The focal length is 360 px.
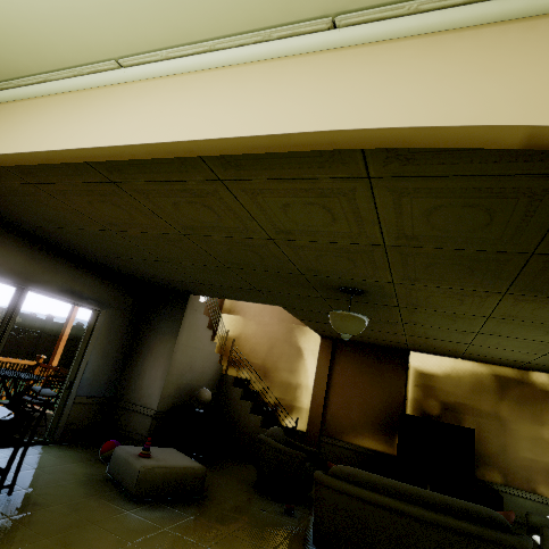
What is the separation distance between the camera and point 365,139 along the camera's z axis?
3.72 feet

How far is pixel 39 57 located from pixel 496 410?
869 centimetres

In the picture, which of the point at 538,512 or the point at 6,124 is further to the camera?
the point at 538,512

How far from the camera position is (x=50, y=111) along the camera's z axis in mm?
1775

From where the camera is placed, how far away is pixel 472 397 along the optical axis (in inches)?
297

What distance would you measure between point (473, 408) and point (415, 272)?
5.56m

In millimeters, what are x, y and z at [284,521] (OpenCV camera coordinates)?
(131, 3105, 4901)

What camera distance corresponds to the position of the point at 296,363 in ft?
29.6

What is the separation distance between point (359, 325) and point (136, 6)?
361 cm

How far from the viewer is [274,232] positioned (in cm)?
316

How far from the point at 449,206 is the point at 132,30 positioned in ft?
6.25

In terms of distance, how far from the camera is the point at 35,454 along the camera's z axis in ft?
17.3

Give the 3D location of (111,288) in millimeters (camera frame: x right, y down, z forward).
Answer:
(-2927, 224, 6595)

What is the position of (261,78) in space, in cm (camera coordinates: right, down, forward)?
(-5, -74, 132)

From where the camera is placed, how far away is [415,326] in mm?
5653

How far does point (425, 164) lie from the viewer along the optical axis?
6.03 feet

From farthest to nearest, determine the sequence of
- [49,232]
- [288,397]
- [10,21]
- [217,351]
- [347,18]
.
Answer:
[217,351] → [288,397] → [49,232] → [10,21] → [347,18]

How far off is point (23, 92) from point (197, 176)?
105 centimetres

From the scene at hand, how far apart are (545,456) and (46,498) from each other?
789 centimetres

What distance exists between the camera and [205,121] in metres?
1.35

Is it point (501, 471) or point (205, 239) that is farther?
point (501, 471)

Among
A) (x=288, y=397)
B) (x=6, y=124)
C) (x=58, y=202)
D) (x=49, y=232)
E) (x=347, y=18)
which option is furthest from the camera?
(x=288, y=397)

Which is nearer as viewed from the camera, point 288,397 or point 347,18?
point 347,18
